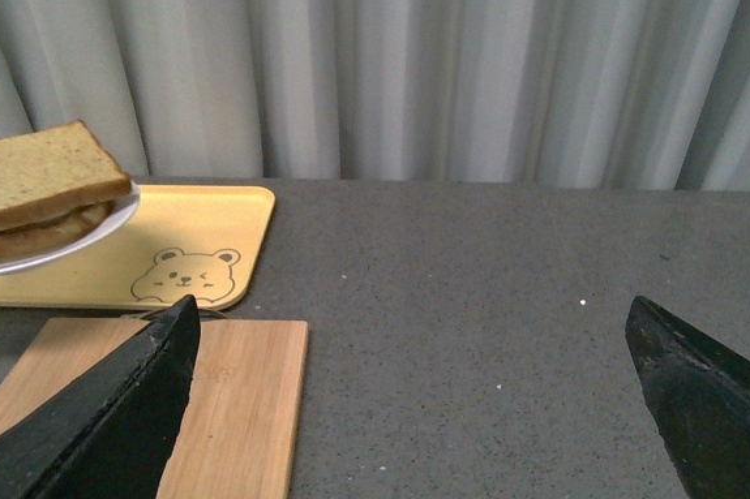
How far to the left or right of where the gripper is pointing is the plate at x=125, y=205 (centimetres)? Left 21.7 cm.
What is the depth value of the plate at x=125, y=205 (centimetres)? ~46.1 cm.
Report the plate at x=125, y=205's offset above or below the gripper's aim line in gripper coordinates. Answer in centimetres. Down 17.1 cm.
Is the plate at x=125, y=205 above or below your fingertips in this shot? Above.
